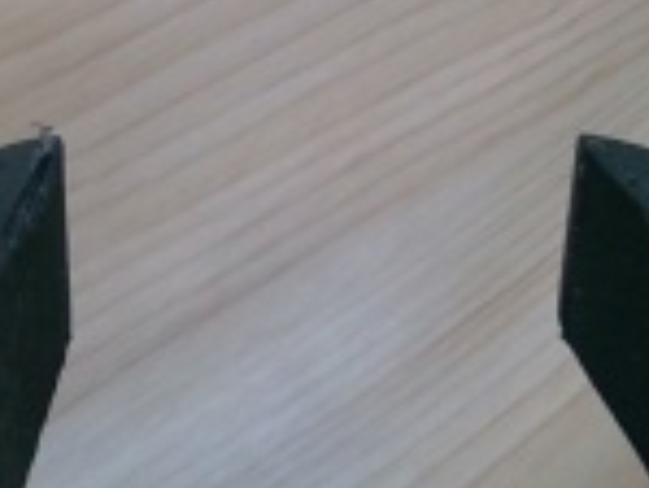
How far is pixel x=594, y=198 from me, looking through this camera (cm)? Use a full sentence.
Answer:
In camera coordinates, pixel x=594, y=198 has a depth of 10.0 cm.
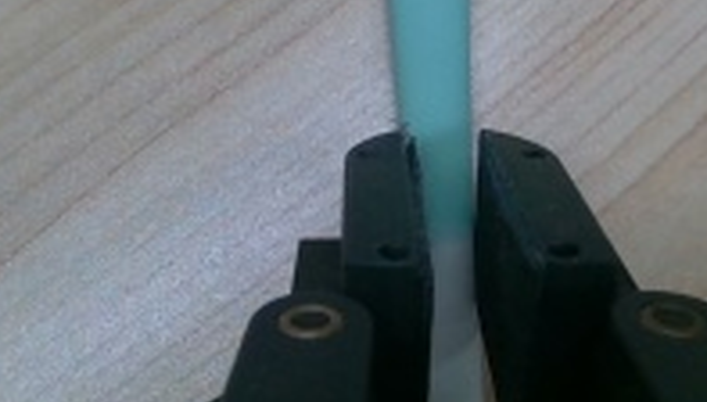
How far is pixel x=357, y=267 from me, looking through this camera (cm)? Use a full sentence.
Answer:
In camera coordinates, pixel x=357, y=267 has a depth of 7.5 cm.
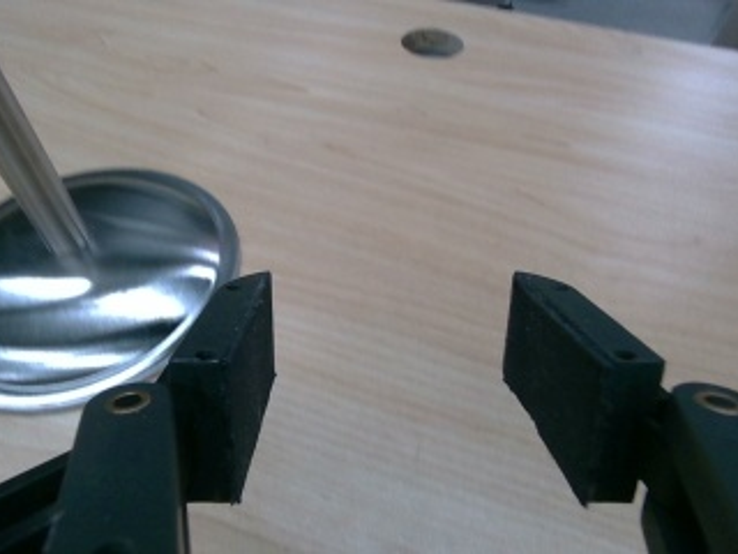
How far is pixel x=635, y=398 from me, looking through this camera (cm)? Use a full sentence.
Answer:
In camera coordinates, pixel x=635, y=398 has a depth of 7.3 cm.
